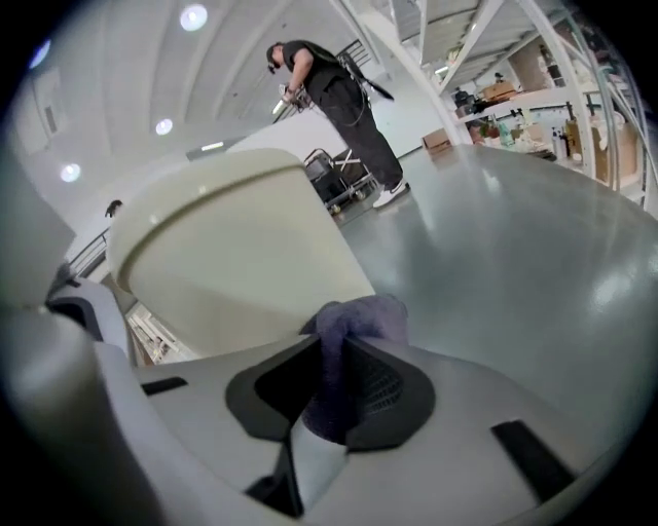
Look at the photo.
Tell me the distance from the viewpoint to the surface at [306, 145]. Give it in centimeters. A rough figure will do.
327
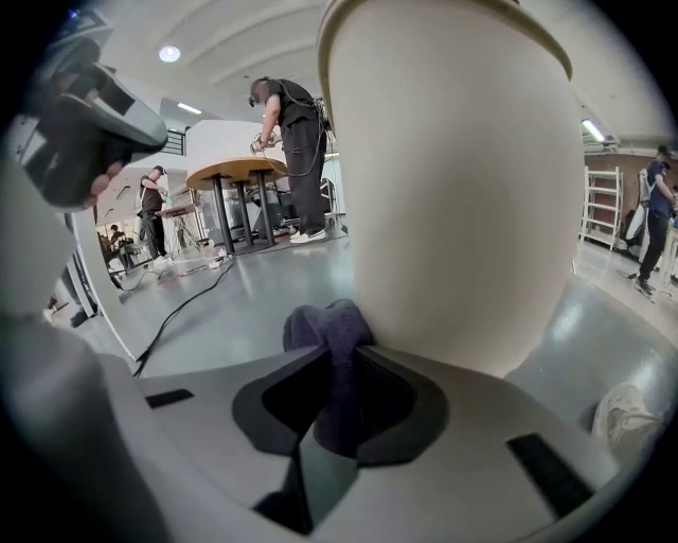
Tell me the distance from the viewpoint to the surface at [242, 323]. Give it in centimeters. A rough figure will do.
38
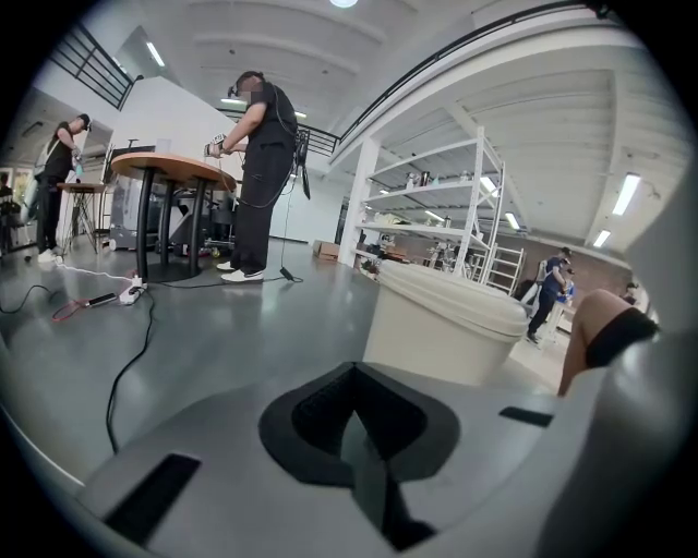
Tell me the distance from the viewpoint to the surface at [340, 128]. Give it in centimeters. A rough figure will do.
480
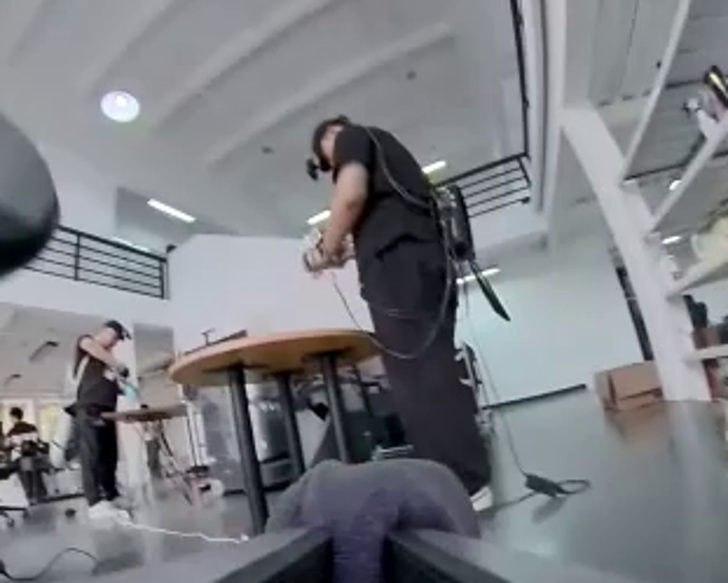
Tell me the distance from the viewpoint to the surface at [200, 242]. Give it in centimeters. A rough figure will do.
533
